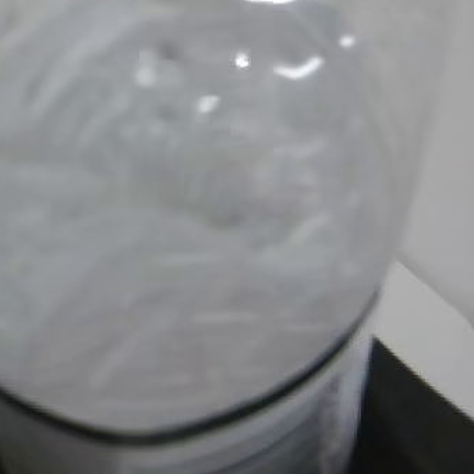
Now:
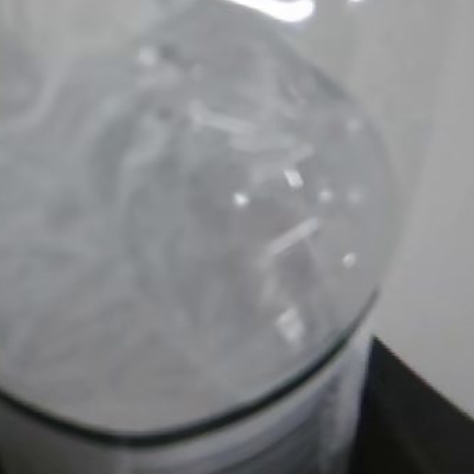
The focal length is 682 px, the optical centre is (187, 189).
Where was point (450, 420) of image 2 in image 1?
on the gripper
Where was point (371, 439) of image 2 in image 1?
on the gripper
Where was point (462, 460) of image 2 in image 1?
on the gripper
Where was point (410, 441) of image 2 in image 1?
on the gripper
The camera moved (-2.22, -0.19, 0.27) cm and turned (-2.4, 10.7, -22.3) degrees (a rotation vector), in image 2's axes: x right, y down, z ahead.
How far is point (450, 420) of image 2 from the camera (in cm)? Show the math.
In image 1: it moves with the camera, so can't triangulate
Estimated depth ≈ 8.2 cm
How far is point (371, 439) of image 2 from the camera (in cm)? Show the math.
In image 1: it moves with the camera, so can't triangulate
Estimated depth ≈ 8.5 cm
